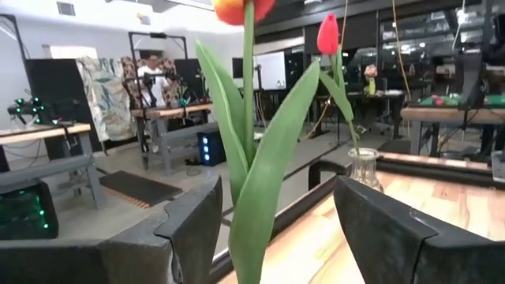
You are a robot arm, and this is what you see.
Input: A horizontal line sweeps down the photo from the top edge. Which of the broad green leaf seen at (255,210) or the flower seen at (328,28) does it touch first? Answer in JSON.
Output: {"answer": "the flower"}
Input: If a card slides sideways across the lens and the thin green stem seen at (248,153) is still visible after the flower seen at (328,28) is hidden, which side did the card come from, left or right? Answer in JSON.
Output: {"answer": "right"}
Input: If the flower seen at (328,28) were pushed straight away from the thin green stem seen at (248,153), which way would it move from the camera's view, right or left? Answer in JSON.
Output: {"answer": "right"}
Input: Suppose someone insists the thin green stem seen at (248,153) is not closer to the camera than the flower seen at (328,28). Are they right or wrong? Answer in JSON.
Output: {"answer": "wrong"}
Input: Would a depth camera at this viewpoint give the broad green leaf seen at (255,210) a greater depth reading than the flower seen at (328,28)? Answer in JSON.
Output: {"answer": "no"}
